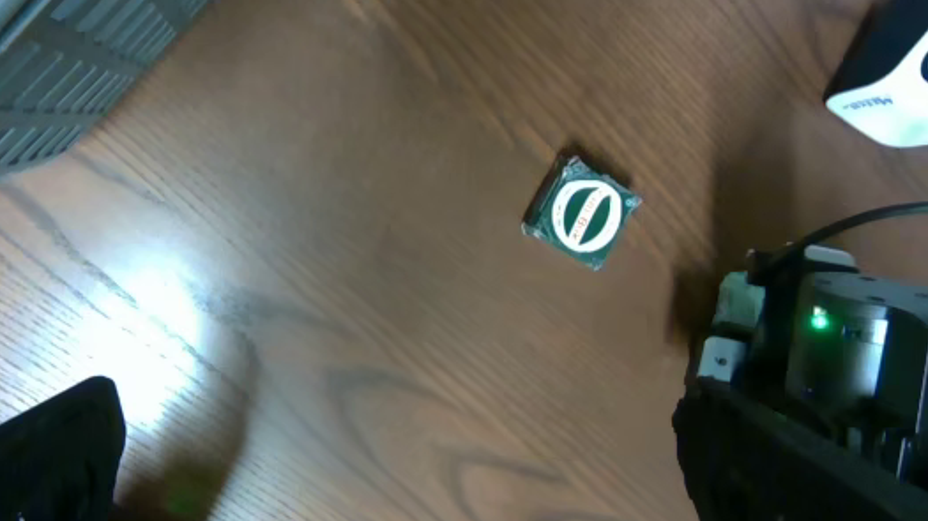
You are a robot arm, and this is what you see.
Input: does the gripper need to shift left to line up with the teal packet
Yes or no?
Output: no
Input: Estimate the camera's range to the teal packet. (in centimetres)
Output: 41.2 centimeters, roughly.
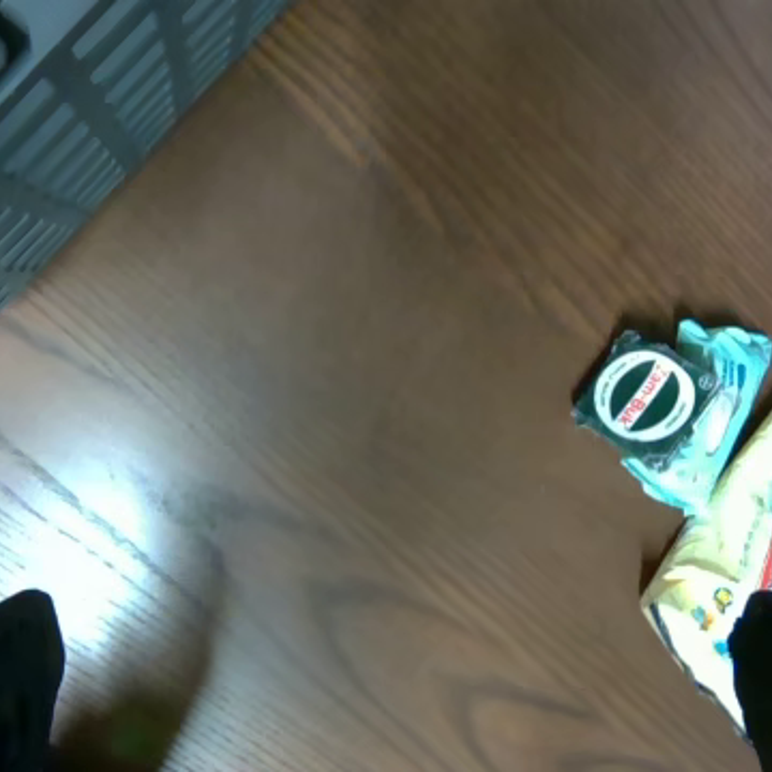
Input: does the gripper need to shift left to line up with the teal packet near 725,350
Yes or no?
Output: no
Input: Estimate the camera's range to the teal packet near 725,350. (in centimetres)
Output: 42.0 centimeters, roughly.
